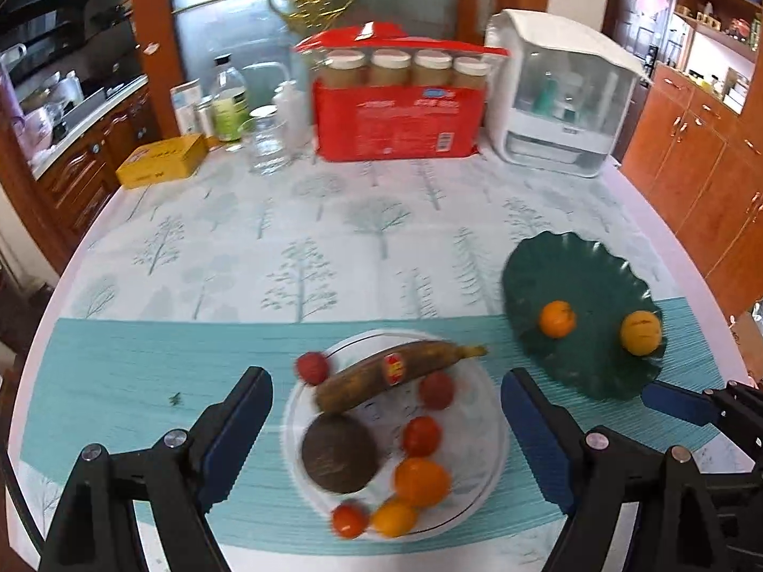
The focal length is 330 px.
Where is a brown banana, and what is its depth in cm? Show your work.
Position in the image: (406, 362)
Opposite edges: (390, 348), (404, 382)
Size in pixels = √((404 - 390)² + (382 - 348)²) = 37 px
True size ≈ 3.2 cm
Distance from the camera = focal length · true size / size in pixels = 330 · 3.2 / 37 = 28.5 cm
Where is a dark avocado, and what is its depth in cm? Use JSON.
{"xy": [338, 449], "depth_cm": 21.0}
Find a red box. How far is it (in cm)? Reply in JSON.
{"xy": [368, 122], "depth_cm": 47.4}
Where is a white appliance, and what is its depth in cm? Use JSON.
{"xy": [561, 91], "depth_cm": 45.0}
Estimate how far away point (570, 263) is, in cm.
39.0
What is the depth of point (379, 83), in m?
0.428
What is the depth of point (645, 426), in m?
0.256
